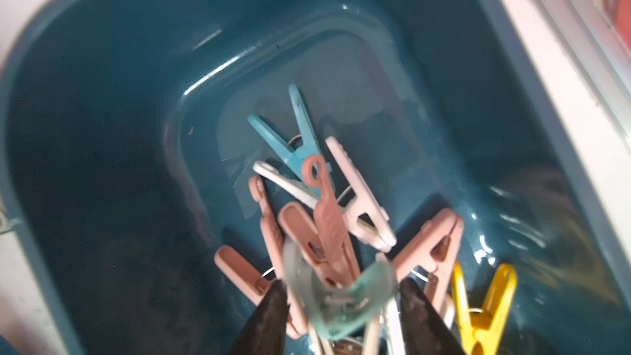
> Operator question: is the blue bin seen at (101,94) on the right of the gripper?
no
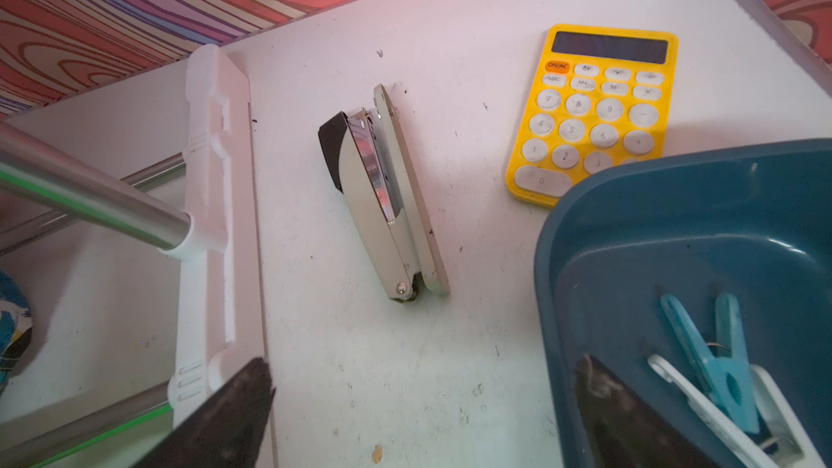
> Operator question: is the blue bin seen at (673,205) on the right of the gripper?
yes
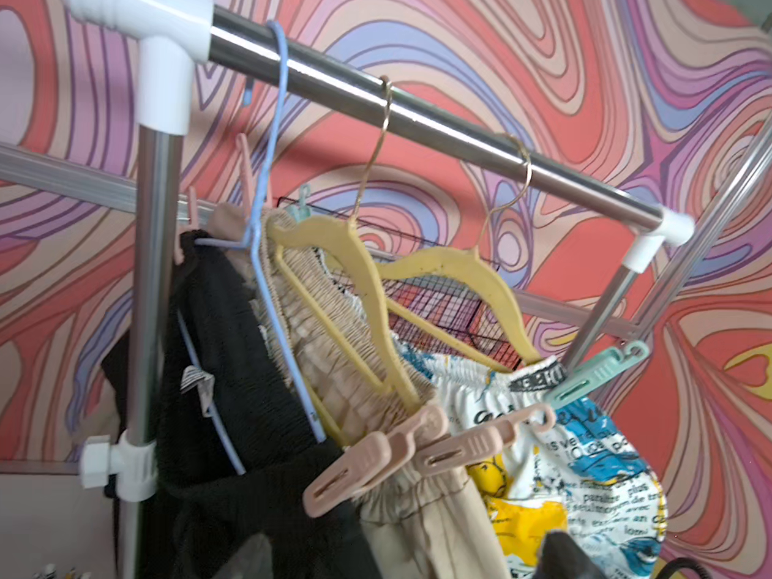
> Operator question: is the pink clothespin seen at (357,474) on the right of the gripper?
no
